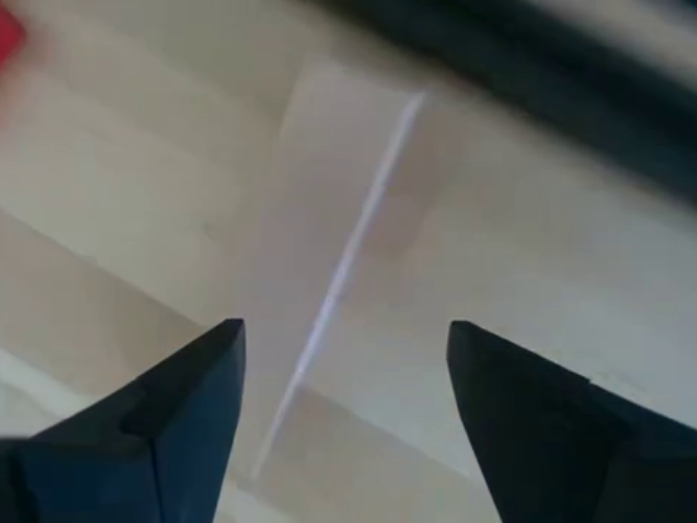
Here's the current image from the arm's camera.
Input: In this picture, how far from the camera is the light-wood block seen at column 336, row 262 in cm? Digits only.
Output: 13.9
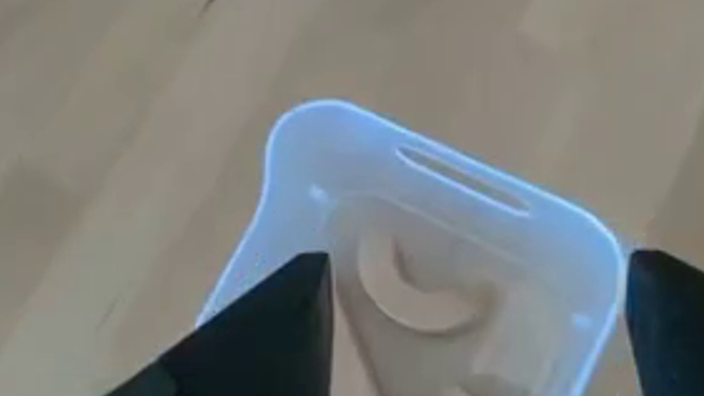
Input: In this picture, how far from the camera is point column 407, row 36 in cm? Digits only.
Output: 39.3
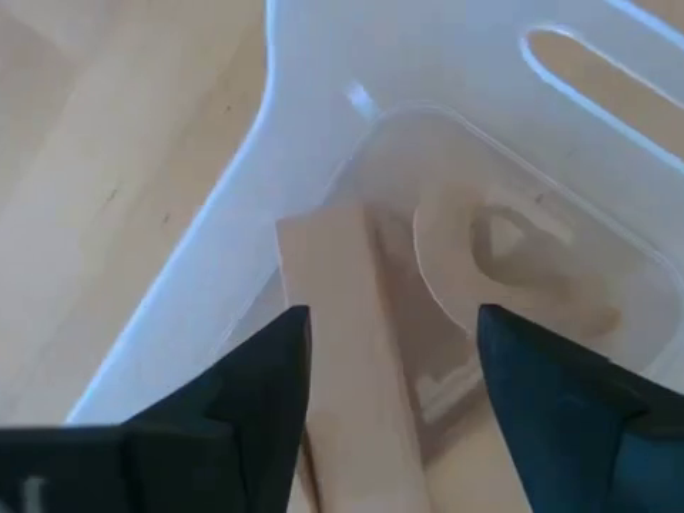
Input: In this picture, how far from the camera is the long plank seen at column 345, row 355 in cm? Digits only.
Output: 13.6
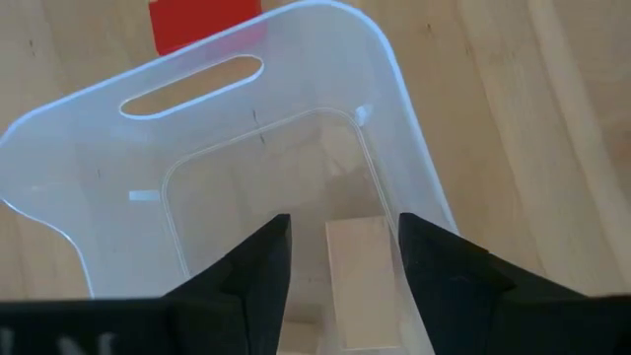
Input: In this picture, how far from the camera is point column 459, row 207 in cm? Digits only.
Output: 16.6
